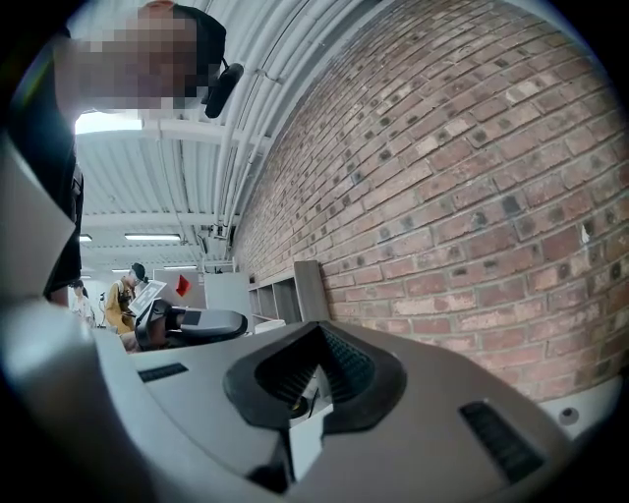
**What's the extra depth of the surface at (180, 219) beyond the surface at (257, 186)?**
0.62 m

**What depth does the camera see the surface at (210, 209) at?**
2.42 m

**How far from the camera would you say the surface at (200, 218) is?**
2.41 m

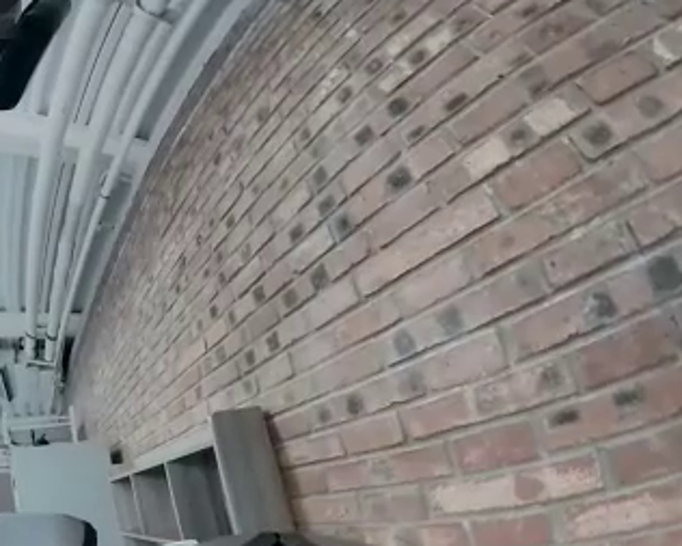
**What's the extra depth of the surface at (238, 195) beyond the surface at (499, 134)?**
0.36 m

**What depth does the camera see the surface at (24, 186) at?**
1.38 m

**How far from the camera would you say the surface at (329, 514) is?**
0.47 m

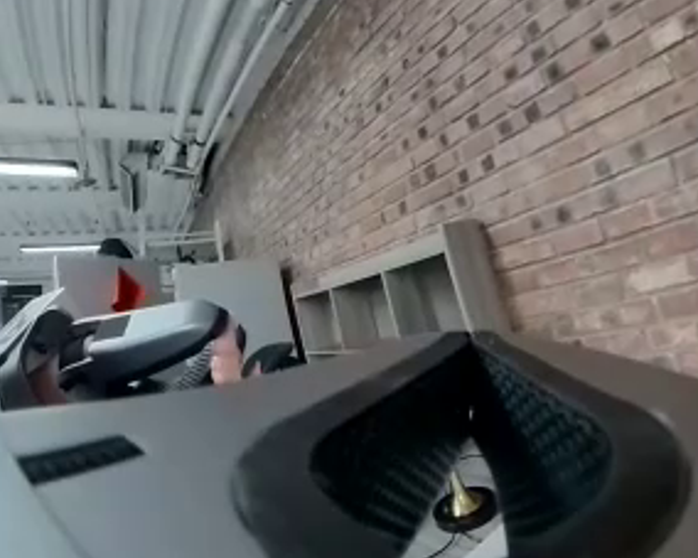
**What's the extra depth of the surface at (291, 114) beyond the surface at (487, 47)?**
1.03 m

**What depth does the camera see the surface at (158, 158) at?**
3.33 m

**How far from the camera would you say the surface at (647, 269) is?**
0.53 m

